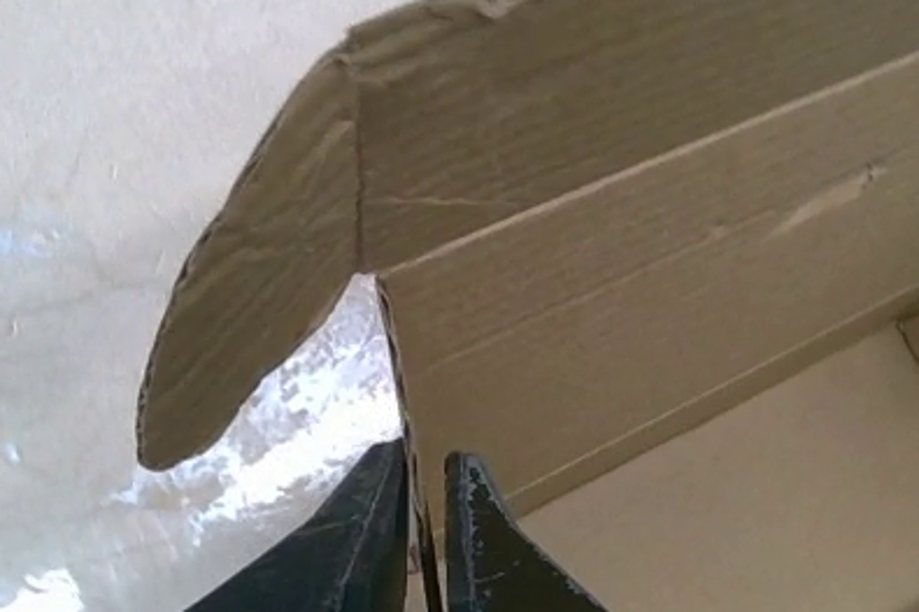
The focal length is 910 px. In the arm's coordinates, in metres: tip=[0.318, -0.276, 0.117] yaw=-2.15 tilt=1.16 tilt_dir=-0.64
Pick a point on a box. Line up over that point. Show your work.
Box: pixel (682, 184)
Spot straight below the gripper: (385, 528)
Offset right in the image ≈ 0.038 m
Offset up in the image ≈ 0.043 m
Image right, in the arm's axes = (cos(yaw), sin(yaw)) = (cos(-2.15), sin(-2.15)) = (-0.547, -0.837)
Image up, in the arm's axes = (-sin(yaw), cos(yaw)) = (0.837, -0.547)
Move = offset right · image right + offset up · image up = 0.038 · (-0.547, -0.837) + 0.043 · (0.837, -0.547) = (0.015, -0.055) m
Goal = tip + move = (0.318, -0.276) + (0.015, -0.055) = (0.333, -0.331) m
Length of the move = √(0.015² + (-0.055)²) = 0.057 m
Lined up to begin with (within 0.02 m)? 0.057 ≥ 0.02, so no
